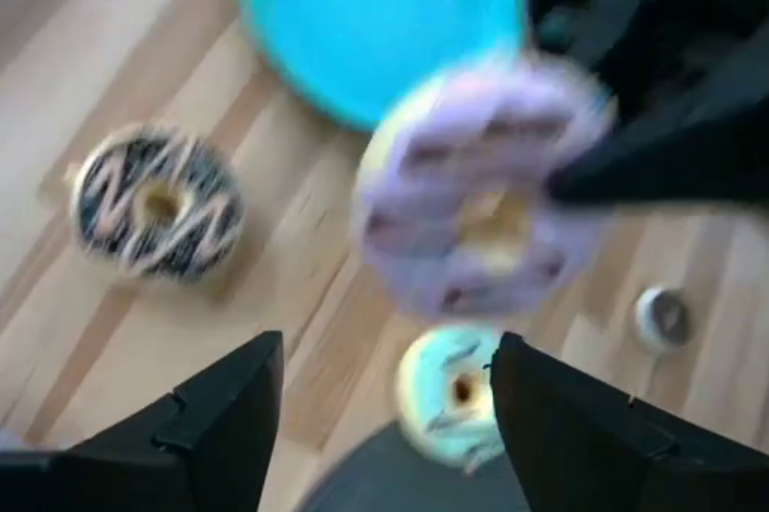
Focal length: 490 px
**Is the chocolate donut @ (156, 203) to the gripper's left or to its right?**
left

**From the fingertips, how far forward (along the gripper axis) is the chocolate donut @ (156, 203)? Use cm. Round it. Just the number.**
14

